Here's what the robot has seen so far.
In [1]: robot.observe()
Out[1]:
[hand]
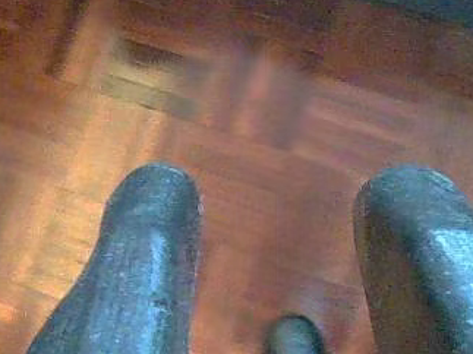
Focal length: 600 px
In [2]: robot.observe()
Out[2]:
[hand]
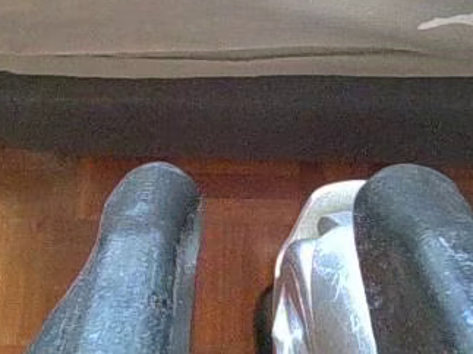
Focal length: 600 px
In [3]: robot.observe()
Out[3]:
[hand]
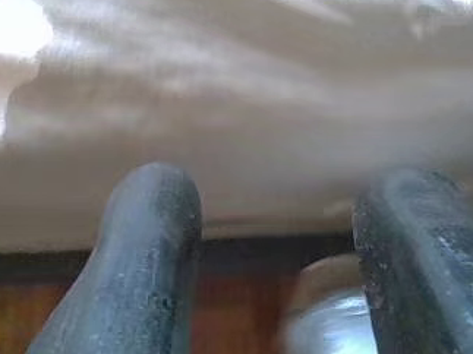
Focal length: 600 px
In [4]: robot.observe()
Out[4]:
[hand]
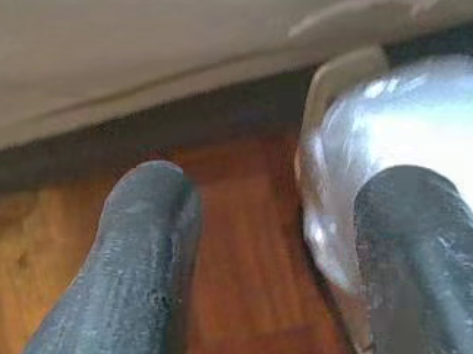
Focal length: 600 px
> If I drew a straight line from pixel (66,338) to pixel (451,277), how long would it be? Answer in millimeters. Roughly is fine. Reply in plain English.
Going straight from pixel (66,338) to pixel (451,277) covers 43 mm.
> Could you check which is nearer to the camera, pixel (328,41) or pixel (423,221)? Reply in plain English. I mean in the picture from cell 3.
From the camera's viewpoint, the closer of pixel (328,41) and pixel (423,221) is pixel (423,221).
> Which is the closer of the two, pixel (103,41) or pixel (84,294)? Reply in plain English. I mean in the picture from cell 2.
Of the two, pixel (103,41) and pixel (84,294), the one nearest the camera is pixel (84,294).
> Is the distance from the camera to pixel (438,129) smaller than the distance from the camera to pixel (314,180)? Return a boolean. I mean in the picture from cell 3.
True
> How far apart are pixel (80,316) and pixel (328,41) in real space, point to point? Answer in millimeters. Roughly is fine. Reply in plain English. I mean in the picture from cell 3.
From pixel (80,316) to pixel (328,41) it is 144 mm.
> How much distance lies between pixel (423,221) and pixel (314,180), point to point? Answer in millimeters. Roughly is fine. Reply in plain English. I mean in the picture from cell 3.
Between pixel (423,221) and pixel (314,180), the distance is 158 mm.
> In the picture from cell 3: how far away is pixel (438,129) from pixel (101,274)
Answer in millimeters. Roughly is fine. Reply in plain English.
The distance from pixel (101,274) to pixel (438,129) is 164 mm.
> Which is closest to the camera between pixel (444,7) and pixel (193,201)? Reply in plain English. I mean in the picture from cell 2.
Of pixel (444,7) and pixel (193,201), the lower depth value goes to pixel (193,201).
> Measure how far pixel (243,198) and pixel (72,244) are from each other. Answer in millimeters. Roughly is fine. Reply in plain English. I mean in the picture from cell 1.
The Euclidean distance from pixel (243,198) to pixel (72,244) measures 211 mm.
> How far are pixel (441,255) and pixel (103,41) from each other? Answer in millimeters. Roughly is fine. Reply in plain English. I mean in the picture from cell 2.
The direct distance between pixel (441,255) and pixel (103,41) works out to 254 mm.
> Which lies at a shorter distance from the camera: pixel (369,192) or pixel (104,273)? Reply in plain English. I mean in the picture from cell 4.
Of pixel (369,192) and pixel (104,273), the camera is closer to pixel (104,273).
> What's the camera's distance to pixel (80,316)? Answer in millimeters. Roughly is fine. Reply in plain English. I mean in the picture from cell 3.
The z-distance from the camera to pixel (80,316) is 62 mm.
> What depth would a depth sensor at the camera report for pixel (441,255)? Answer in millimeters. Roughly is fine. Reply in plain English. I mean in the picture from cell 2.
Pixel (441,255) is at a depth of 71 mm.
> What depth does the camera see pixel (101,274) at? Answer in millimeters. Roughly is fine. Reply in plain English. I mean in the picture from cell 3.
The distance between the lens and pixel (101,274) is 67 mm.
